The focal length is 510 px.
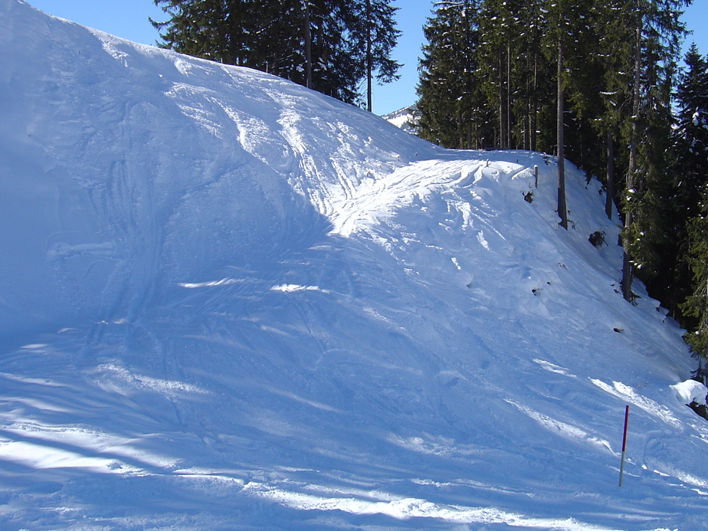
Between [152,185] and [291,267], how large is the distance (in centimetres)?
616

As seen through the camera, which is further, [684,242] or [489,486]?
[684,242]

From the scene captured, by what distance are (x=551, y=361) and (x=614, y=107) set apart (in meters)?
12.1

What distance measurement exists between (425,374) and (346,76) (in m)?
27.1

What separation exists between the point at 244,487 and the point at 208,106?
19.0m

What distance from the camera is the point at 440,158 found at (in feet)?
81.7

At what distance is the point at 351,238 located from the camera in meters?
16.7

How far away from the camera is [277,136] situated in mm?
22523

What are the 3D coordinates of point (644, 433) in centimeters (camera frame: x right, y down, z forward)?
(685, 394, 1219)

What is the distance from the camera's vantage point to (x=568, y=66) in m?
21.7

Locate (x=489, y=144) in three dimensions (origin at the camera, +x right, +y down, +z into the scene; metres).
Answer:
(11.83, -10.62, 44.04)

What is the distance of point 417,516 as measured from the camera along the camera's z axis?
7.06 metres

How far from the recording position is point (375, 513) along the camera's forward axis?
699 cm

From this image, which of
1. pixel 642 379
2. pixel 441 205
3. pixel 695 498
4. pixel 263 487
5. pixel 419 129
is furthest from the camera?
pixel 419 129

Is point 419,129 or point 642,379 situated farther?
point 419,129

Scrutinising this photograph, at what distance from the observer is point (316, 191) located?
64.7ft

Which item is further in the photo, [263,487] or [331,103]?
[331,103]

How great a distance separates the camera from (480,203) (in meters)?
19.5

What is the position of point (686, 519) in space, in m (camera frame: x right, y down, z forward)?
(5.21, 3.95, 8.13)

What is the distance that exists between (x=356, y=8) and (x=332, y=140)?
15.9 meters

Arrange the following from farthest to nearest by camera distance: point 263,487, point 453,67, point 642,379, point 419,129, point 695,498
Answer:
point 419,129 → point 453,67 → point 642,379 → point 695,498 → point 263,487

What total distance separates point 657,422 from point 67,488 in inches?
512

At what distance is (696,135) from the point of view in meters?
23.5
